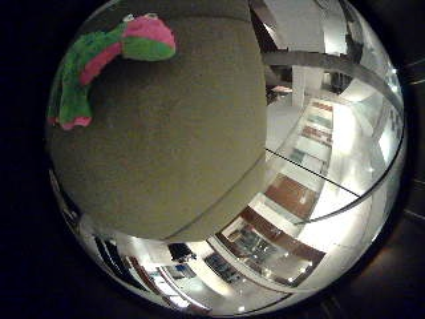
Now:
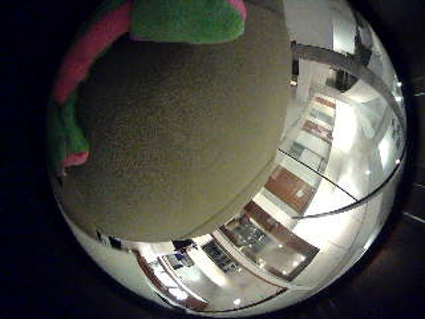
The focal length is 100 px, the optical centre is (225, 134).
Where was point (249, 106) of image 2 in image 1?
[209, 99]
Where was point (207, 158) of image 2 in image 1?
[173, 141]
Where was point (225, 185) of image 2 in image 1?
[201, 177]
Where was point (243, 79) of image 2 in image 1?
[198, 77]
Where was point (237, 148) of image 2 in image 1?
[204, 137]
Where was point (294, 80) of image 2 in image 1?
[288, 87]
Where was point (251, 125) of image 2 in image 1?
[216, 117]
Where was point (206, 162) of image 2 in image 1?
[173, 145]
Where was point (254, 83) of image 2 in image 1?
[211, 80]
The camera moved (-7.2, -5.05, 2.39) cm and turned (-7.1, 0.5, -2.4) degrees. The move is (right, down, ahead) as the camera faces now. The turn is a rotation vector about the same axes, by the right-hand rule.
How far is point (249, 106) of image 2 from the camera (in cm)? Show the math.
In image 1: (209, 99)
Lens distortion: small
Corrected for the turn = (209, 99) rotated by (7.1, -0.5, 2.4) degrees = (209, 84)
Shift in x = 209 − 249 = -40 px
Pixels from centre = 209 − 225 = -16 px
Depth = (focal length × move right − pixels from centre × move ahead) / shift = (100 × (-7.2) − (-16) × 2.39) / (-40) = (-720 − (-38.24)) / (-40) = -681.76 / (-40) = 17.0 cm
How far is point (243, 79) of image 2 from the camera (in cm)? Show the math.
In image 1: (198, 77)
Lens distortion: too large to triangulate
Depth ≈ 12.9 cm
